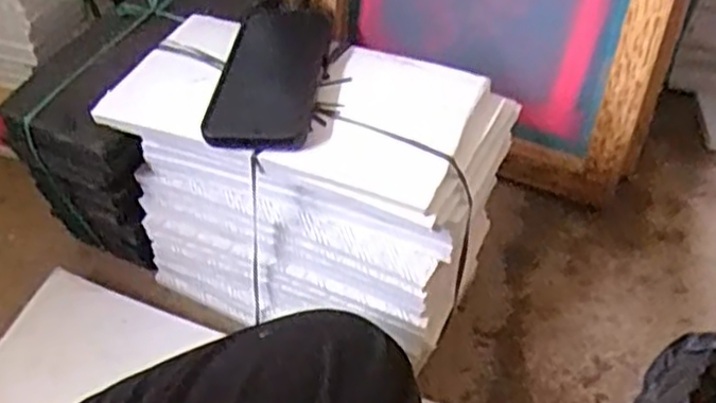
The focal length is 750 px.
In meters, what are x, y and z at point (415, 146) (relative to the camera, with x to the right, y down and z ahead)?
(0.044, -0.042, 0.577)

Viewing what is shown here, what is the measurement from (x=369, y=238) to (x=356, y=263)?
23 mm

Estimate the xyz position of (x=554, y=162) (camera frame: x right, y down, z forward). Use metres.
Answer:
(0.201, -0.040, 0.765)

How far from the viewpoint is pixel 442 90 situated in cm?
57.1

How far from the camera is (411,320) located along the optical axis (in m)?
0.61

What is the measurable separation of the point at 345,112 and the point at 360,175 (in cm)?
5.1

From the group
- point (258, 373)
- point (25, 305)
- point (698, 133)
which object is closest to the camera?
point (258, 373)

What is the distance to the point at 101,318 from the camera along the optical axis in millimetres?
704

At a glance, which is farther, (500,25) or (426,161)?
(500,25)

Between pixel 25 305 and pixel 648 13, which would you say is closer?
pixel 648 13

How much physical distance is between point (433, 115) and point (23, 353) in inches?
17.05

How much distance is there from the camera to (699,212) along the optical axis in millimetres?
757

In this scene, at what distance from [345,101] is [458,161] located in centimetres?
10.2

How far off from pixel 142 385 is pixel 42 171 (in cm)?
29.9

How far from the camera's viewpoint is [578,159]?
76.6cm

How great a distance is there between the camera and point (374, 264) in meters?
0.59

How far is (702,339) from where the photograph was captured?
57.7cm

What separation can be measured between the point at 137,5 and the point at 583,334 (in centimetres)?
52.8

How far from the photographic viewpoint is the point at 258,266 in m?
0.66

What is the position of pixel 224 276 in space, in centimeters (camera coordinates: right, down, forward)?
(-12.4, 6.9, 69.2)

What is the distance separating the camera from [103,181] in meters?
0.68

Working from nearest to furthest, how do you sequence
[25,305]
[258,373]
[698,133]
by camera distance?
[258,373]
[25,305]
[698,133]

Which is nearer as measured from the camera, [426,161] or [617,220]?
[426,161]
